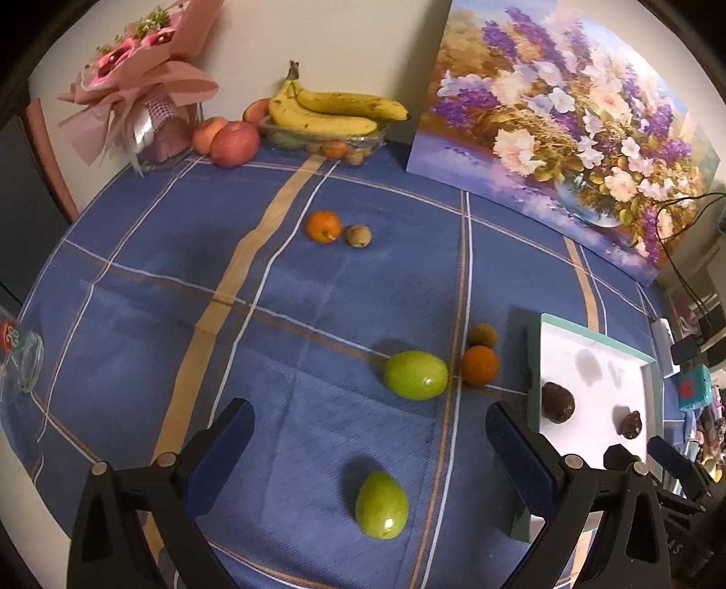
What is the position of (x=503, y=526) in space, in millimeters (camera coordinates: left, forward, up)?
(-123, 176, -187)

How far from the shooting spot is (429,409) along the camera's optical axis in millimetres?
223

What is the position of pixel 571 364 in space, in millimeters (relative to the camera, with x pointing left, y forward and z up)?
(-241, 261, -54)

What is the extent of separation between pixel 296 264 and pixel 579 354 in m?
0.35

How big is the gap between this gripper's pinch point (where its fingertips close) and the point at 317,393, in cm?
9.7

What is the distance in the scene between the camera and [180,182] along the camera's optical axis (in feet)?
1.03

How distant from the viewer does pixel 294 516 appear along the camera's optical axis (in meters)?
0.17

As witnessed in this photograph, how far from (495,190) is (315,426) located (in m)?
0.40

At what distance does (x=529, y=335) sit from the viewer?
26.3 cm

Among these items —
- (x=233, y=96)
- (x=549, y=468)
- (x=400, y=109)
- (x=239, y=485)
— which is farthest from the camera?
(x=233, y=96)

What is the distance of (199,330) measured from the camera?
22.1 cm

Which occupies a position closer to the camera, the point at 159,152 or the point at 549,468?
the point at 549,468

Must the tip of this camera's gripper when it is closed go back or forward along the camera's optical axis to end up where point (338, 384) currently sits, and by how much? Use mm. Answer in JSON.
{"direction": "forward", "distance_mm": 91}

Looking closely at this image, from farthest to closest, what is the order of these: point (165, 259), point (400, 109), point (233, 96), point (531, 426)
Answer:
point (233, 96) > point (400, 109) > point (165, 259) > point (531, 426)

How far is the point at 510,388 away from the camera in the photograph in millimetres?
241

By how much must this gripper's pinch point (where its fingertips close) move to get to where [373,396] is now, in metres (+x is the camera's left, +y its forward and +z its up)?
(-0.005, 0.091, -0.028)

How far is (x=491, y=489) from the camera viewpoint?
19.3 cm

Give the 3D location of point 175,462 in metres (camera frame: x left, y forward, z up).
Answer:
(0.057, 0.060, -0.043)

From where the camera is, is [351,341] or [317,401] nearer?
[317,401]

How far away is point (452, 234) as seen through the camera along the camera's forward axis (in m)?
0.32

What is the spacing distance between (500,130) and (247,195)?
35.7 cm

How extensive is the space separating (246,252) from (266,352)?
11.5cm

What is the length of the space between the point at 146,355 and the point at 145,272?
104mm

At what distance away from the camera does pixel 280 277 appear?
25.8 cm

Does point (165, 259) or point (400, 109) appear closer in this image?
point (165, 259)

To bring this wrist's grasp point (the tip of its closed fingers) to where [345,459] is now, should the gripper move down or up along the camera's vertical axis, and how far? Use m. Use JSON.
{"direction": "down", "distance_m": 0.073}

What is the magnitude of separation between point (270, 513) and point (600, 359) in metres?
0.41
